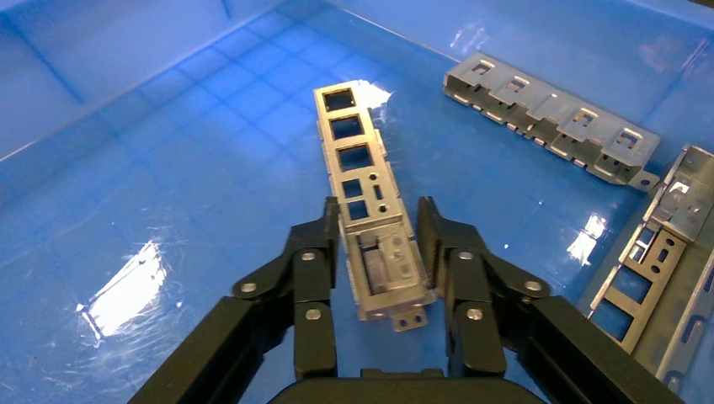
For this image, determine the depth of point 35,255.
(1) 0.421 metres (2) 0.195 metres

2

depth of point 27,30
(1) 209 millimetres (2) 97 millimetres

1

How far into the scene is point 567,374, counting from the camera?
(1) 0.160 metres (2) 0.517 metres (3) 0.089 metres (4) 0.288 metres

3

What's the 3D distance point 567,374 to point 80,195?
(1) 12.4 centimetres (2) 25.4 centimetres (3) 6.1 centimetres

2

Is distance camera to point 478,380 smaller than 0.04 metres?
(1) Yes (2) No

2

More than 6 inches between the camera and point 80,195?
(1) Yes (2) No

1

